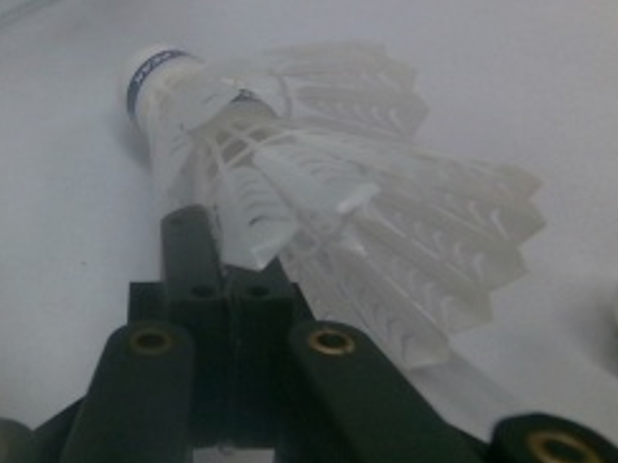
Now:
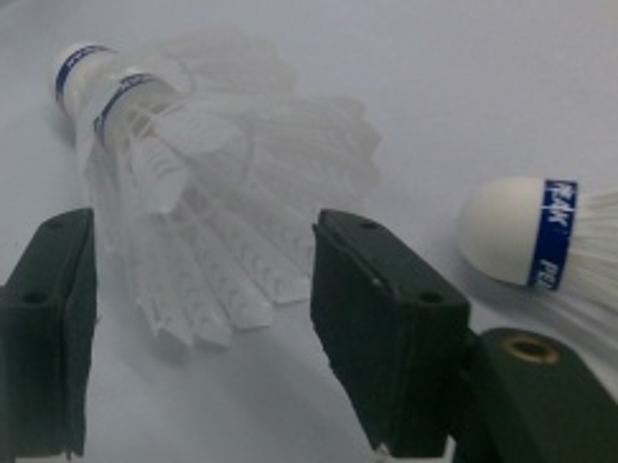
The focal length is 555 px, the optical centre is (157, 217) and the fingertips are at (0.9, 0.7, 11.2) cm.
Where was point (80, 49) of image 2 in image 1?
[160, 52]
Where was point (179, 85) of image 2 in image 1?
[278, 108]
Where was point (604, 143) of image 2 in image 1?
out of view
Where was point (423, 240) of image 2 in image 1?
[557, 306]
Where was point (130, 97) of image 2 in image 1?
[224, 116]
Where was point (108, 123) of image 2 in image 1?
[190, 141]
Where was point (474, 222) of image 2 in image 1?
out of view
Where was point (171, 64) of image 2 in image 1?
[271, 83]
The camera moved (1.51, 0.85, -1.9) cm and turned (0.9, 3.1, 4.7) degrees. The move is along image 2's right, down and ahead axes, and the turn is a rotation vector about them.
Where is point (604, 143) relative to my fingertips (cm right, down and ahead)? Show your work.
Same point in image 1: out of view, so can't triangulate
Depth ≈ 16.0 cm
Right of the camera = (x − centre x) × depth ÷ focal length = (604 − 157) × 16.0 ÷ 555 = 12.9 cm
Down from the camera = (y − centre y) × depth ÷ focal length = (143 − 217) × 16.0 ÷ 555 = -2.1 cm
Offset = (right, down, depth) − fingertips = (12.9, -2.1, 16.0) − (0.9, 0.7, 11.2) = (12.0, -2.8, 4.8) cm
Between the fingers? no
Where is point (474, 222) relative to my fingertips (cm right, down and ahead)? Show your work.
Same point in image 1: out of view, so can't triangulate
Depth ≈ 13.2 cm
Right of the camera = (x − centre x) × depth ÷ focal length = (474 − 157) × 13.2 ÷ 555 = 7.5 cm
Down from the camera = (y − centre y) × depth ÷ focal length = (222 − 217) × 13.2 ÷ 555 = 0.1 cm
Offset = (right, down, depth) − fingertips = (7.5, 0.1, 13.2) − (0.9, 0.7, 11.2) = (6.6, -0.6, 2.0) cm
Between the fingers? no
